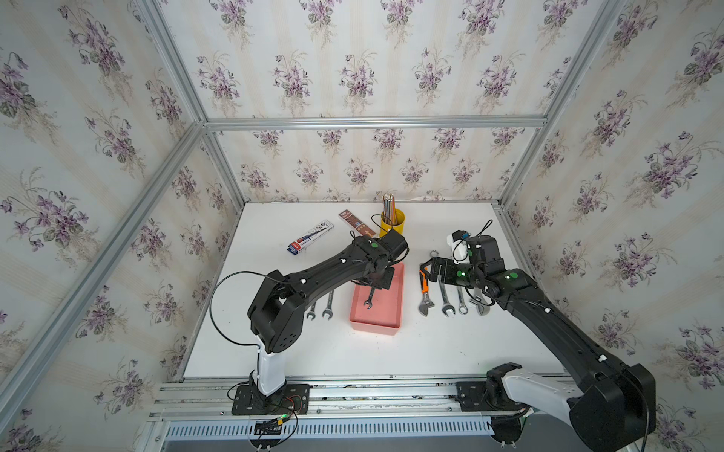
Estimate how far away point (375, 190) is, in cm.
123.4
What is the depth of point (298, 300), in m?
0.47
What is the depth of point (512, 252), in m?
1.07
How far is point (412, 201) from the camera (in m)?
1.26
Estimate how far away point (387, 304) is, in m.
0.92
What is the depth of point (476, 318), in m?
0.90
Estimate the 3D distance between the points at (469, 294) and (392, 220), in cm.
43.1
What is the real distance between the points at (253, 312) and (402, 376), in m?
0.51
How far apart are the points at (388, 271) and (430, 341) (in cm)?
27.7
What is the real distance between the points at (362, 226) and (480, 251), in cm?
57.7
